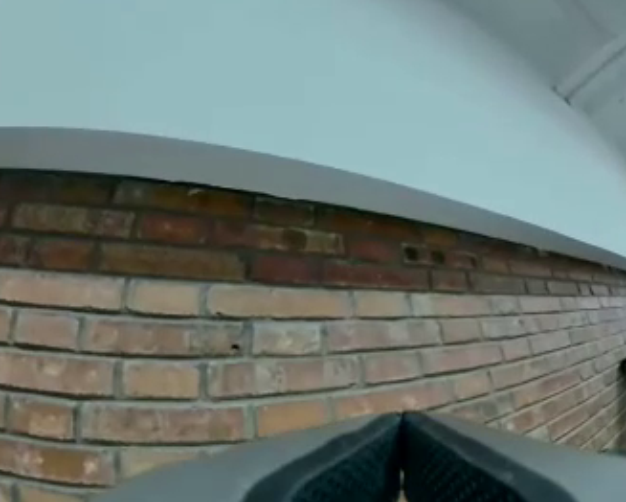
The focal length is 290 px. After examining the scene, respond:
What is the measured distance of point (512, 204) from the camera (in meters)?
0.56

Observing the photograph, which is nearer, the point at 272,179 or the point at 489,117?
the point at 272,179

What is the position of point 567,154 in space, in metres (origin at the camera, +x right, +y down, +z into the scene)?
(1.082, -0.467, 0.927)

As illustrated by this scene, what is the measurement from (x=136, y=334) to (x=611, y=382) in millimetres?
1329

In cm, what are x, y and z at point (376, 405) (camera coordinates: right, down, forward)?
(9.3, 25.3, 42.6)

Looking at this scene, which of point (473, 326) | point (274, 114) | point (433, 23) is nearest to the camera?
point (274, 114)

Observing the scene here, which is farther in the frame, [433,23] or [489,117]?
[433,23]

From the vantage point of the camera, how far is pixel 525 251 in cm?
71.7

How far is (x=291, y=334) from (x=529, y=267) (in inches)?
28.13

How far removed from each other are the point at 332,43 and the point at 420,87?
24.1 cm

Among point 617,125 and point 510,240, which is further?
point 617,125

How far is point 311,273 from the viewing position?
50.4cm

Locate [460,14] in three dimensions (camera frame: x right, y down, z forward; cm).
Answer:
(76.3, -144.4, 131.4)

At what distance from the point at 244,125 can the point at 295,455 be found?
431mm

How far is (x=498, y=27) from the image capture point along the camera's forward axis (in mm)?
1449

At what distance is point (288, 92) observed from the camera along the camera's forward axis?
48.3 centimetres

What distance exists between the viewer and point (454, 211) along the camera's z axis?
1.747 feet

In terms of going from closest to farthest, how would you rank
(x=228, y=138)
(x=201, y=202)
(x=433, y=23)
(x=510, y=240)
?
(x=228, y=138), (x=201, y=202), (x=510, y=240), (x=433, y=23)

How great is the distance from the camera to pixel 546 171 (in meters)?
0.73

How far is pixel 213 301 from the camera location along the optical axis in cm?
44.2

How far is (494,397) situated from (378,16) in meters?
1.14

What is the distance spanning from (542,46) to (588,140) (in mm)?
848

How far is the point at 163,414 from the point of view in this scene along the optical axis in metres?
0.36
